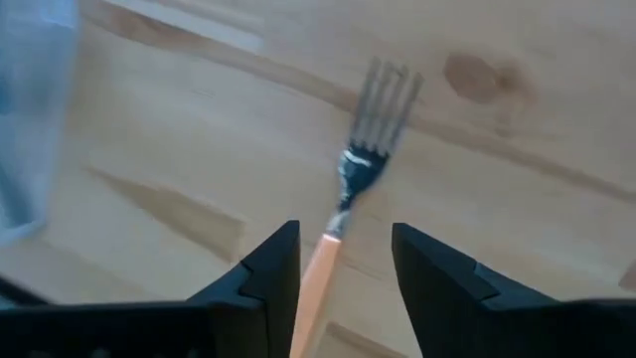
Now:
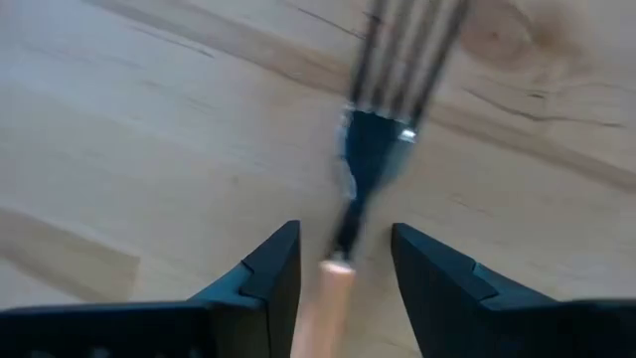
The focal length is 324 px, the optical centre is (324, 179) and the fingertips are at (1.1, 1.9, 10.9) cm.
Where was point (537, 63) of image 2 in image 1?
[501, 99]
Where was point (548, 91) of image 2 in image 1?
[509, 117]
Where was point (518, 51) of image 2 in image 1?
[488, 91]
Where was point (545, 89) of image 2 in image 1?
[507, 115]
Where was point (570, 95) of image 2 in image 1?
[525, 120]
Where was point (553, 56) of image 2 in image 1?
[512, 94]
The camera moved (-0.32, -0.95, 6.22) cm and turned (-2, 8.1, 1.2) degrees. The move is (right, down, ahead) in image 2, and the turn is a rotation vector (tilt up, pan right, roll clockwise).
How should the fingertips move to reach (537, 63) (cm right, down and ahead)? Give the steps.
Same point in image 1: (501, 99)
Lens distortion: small
With the camera's turn undone = (501, 99) rotated by (2, -8.1, -1.2) degrees = (445, 89)
Parallax in x = 445 − 537 = -92 px
Pixels from centre = 445 − 324 = 121 px
Depth = (focal length × move right − pixels from centre × move ahead) / parallax = (324 × (-0.32) − 121 × 6.22) / (-92) = (-103.68 − 752.62) / (-92) = -856.3 / (-92) = 9.3 cm
Right of the camera = (x − centre x) × depth / focal length = (537 − 324) × 9.3 / 324 = 6.1 cm
Down from the camera = (y − centre y) × depth / focal length = (63 − 179) × 9.3 / 324 = -3.3 cm
From the fingertips = (right, down, depth) − fingertips = (6.1, -3.3, 9.3) − (1.1, 1.9, 10.9) = (5.0, -5.2, -1.6) cm
Between the fingers? no
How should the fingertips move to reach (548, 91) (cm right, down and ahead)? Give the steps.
Same point in image 1: (509, 117)
Lens distortion: small
With the camera's turn undone = (509, 117) rotated by (2, -8.1, -1.2) degrees = (452, 106)
Parallax in x = 452 − 548 = -96 px
Pixels from centre = 452 − 324 = 128 px
Depth = (focal length × move right − pixels from centre × move ahead) / parallax = (324 × (-0.32) − 128 × 6.22) / (-96) = (-103.68 − 796.16) / (-96) = -899.84 / (-96) = 9.4 cm
Right of the camera = (x − centre x) × depth / focal length = (548 − 324) × 9.4 / 324 = 6.5 cm
Down from the camera = (y − centre y) × depth / focal length = (91 − 179) × 9.4 / 324 = -2.6 cm
From the fingertips = (right, down, depth) − fingertips = (6.5, -2.6, 9.4) − (1.1, 1.9, 10.9) = (5.4, -4.5, -1.5) cm
Between the fingers? no
